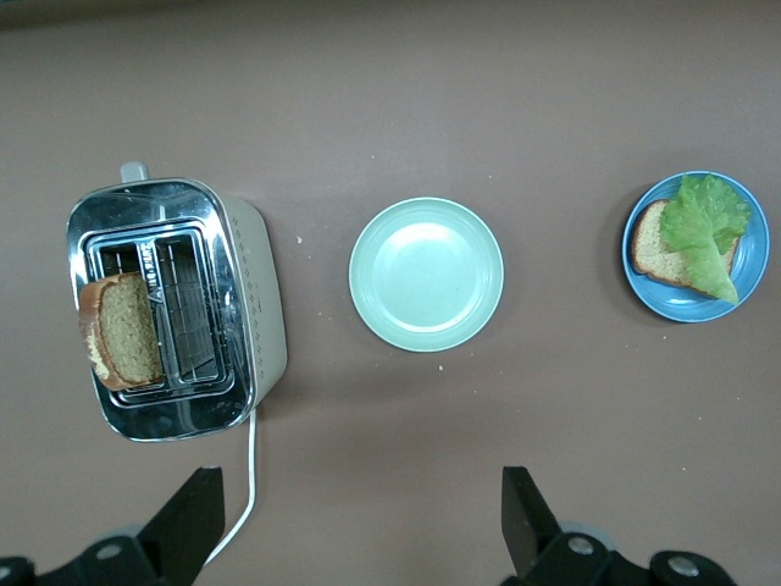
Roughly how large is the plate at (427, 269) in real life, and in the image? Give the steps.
True span ≈ 19.8 cm
Opposite edges: (349, 274), (503, 274)
Apparent span = 503 − 349 = 154 px
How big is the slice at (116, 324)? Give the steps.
True span ≈ 10.0 cm
Opposite edges: (107, 277), (129, 387)
Apparent span = √((129 − 107)² + (387 − 277)²) = 112 px
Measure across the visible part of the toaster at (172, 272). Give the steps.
True span ≈ 24.2 cm
Opposite edges: (154, 180), (204, 434)
Apparent span = √((204 − 154)² + (434 − 180)²) = 259 px
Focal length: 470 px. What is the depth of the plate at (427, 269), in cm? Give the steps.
Depth = focal length × true span / apparent span = 470 × 19.8 / 154 = 60.4 cm
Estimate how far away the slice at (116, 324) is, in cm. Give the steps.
Depth = focal length × true span / apparent span = 470 × 10.0 / 112 = 42.0 cm
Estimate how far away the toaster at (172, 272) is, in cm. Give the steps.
Depth = focal length × true span / apparent span = 470 × 24.2 / 259 = 43.9 cm
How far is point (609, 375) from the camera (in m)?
0.649
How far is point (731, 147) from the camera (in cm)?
62.9
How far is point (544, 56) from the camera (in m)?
0.610
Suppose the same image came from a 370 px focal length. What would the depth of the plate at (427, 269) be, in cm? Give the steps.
Depth = focal length × true span / apparent span = 370 × 19.8 / 154 = 47.6 cm
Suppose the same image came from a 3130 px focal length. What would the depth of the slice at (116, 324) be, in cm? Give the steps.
Depth = focal length × true span / apparent span = 3130 × 10.0 / 112 = 279.5 cm
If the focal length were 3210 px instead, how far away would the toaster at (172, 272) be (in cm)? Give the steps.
Depth = focal length × true span / apparent span = 3210 × 24.2 / 259 = 299.9 cm
